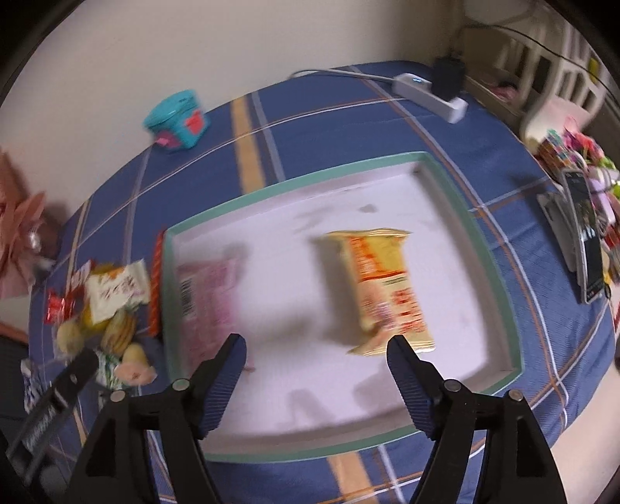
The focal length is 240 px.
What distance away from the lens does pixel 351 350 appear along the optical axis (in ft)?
0.609

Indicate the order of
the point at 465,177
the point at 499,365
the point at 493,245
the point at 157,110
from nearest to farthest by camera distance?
the point at 499,365 → the point at 493,245 → the point at 465,177 → the point at 157,110

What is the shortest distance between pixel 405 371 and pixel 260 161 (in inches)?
11.00

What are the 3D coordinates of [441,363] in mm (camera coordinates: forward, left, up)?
(170, -108, -76)

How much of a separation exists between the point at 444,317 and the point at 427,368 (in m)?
0.125

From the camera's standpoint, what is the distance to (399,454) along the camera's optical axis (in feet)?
0.483

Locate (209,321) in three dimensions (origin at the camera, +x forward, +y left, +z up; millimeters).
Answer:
(177, 84, -39)

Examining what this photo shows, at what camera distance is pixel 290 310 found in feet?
0.671

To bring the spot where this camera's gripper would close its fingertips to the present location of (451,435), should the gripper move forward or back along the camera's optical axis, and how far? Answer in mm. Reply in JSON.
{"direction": "back", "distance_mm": 82}

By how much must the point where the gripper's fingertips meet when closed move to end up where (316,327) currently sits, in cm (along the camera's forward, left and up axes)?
(6.7, -0.1, -1.0)

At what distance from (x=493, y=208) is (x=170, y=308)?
1.179ft

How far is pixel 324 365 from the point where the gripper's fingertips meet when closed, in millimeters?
69

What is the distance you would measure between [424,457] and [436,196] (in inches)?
9.84

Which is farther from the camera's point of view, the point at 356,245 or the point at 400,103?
the point at 400,103

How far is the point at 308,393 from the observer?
0.588 ft

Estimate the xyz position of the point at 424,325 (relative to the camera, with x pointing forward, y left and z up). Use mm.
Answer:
(156, -80, -38)

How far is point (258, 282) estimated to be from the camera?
0.714ft

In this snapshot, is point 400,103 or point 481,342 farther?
point 400,103

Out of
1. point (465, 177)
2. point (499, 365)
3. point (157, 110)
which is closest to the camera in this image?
point (499, 365)

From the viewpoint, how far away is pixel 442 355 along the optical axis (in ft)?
0.563

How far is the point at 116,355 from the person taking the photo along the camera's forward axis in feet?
0.587

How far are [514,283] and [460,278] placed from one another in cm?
6.9

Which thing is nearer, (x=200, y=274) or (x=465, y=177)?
(x=200, y=274)

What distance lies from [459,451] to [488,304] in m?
0.178

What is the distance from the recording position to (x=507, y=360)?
0.146 m

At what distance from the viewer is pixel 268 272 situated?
219mm

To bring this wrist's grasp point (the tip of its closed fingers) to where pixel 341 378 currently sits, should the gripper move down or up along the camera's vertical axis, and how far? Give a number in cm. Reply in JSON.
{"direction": "down", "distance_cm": 4.9}
